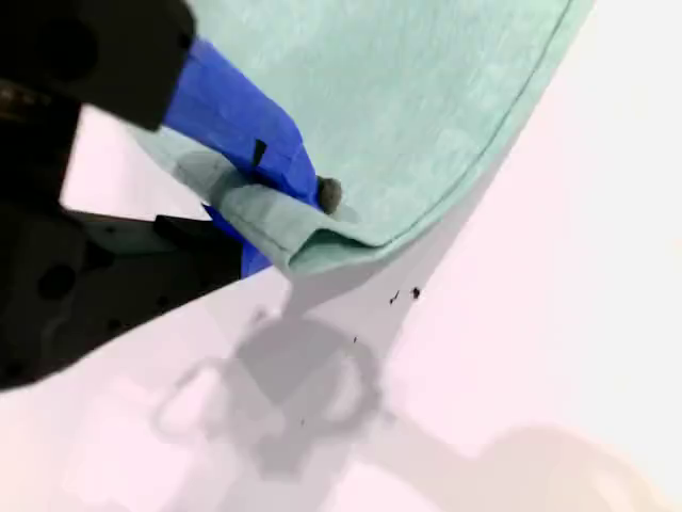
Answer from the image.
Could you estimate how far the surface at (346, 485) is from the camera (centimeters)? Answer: 11.2
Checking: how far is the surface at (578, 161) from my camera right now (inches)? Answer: 3.7
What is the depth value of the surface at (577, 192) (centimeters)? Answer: 9.3
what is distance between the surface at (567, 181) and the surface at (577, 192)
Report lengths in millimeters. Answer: 3
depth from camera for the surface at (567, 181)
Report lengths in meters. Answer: 0.095
